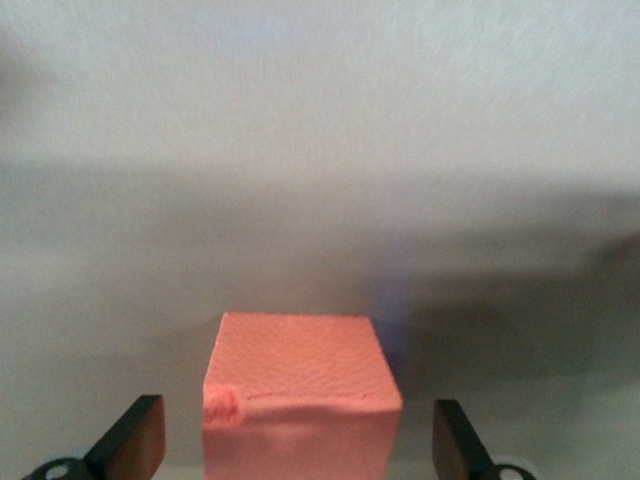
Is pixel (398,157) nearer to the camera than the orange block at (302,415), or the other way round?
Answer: the orange block at (302,415)
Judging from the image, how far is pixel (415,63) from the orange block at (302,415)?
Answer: 12.1 cm
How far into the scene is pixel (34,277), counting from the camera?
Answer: 17.2 cm
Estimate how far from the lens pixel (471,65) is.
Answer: 16.0 cm
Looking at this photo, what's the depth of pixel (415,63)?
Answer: 15.9 cm
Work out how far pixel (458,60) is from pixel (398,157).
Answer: 3.9 cm
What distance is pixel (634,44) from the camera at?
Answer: 16.2 cm
